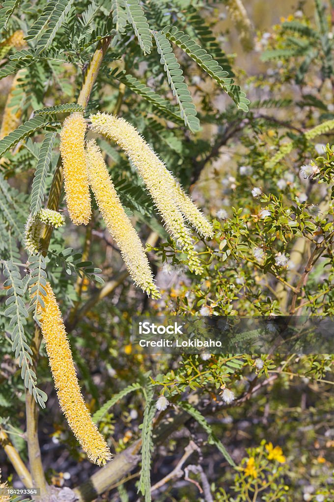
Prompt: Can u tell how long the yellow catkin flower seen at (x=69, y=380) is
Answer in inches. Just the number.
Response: 3.4

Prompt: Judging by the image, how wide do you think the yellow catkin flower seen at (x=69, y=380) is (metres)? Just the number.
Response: 0.010

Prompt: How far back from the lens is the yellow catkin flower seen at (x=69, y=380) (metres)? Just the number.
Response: 0.305

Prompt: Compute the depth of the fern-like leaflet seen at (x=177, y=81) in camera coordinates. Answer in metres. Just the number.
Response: 0.325

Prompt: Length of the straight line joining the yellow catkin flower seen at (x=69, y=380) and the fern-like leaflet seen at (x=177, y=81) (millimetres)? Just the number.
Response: 156

